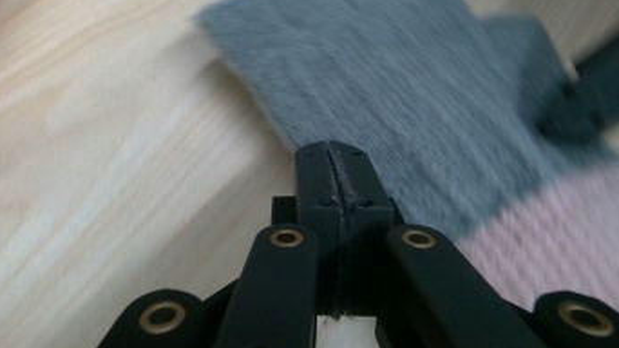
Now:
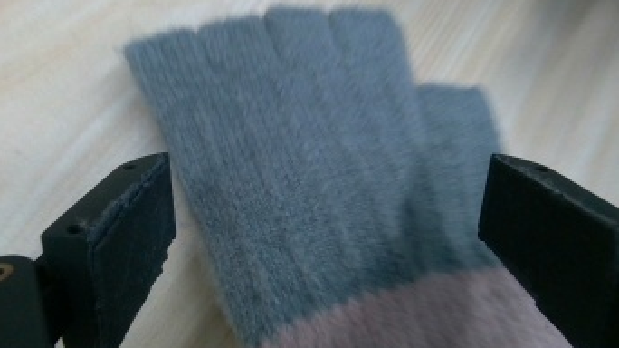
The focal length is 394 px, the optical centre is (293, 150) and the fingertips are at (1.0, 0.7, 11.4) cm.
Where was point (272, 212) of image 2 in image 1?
[402, 150]
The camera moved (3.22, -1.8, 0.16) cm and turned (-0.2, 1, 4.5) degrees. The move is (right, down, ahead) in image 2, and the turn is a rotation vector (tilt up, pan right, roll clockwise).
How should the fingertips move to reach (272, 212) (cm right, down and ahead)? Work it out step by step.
In image 1: (402, 150)
Lens distortion: small
Corrected for the turn = (402, 150) rotated by (0.2, -1, -4.5) degrees = (394, 140)
Shift in x = 394 - 272 = 122 px
Pixels from centre = 394 - 293 = 101 px
Depth = (focal length * move right - pixels from centre * move ahead) / shift = (394 * 3.22 - 101 * 0.16) / 122 = (1268.68 - 16.16) / 122 = 1252.52 / 122 = 10.3 cm
Right of the camera = (x - centre x) * depth / focal length = (272 - 293) * 10.3 / 394 = -0.5 cm
Down from the camera = (y - centre y) * depth / focal length = (212 - 150) * 10.3 / 394 = 1.6 cm
From the fingertips = (right, down, depth) - fingertips = (-0.5, 1.6, 10.3) - (1.0, 0.7, 11.4) = (-1.5, 0.9, -1.1) cm
If I closed now, would that point be between the fingertips? yes
